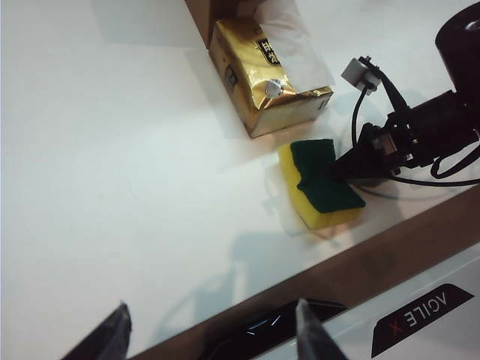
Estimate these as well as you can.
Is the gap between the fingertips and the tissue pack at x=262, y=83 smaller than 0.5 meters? yes
